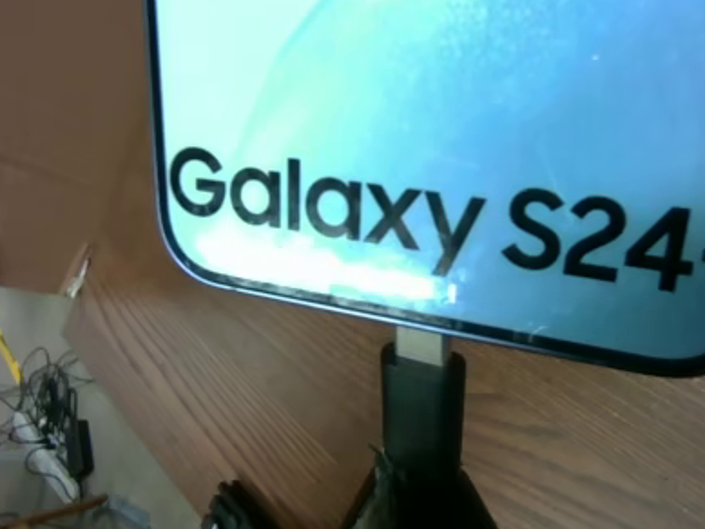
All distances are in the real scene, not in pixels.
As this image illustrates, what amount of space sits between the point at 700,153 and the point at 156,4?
0.067 meters

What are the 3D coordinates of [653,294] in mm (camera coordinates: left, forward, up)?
(-34, 62, -3)

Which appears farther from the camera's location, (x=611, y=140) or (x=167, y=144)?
(x=167, y=144)

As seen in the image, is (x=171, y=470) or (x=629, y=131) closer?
(x=629, y=131)

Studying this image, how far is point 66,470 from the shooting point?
214.4cm

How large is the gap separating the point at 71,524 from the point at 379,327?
6.699 feet

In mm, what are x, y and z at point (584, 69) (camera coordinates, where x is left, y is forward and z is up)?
(-24, 59, 20)

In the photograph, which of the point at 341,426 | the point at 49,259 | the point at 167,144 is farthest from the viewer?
the point at 49,259

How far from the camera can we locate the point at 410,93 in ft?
0.220

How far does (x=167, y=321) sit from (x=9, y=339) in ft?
7.635

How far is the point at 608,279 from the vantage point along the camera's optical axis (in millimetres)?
63

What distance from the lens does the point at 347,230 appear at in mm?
74

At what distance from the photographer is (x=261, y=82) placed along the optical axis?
7.4cm

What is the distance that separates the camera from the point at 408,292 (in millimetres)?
73

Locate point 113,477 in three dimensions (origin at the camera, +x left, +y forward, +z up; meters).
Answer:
(0.752, 1.967, -0.680)

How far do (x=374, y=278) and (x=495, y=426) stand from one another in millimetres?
343

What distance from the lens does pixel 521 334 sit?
0.224 feet

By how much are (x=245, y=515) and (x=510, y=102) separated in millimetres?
480

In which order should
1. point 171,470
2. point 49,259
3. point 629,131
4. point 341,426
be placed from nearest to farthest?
point 629,131 → point 341,426 → point 171,470 → point 49,259

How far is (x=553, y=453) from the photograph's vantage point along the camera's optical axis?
0.356 meters

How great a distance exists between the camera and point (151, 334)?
67.4cm

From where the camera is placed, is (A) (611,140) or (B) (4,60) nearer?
(A) (611,140)
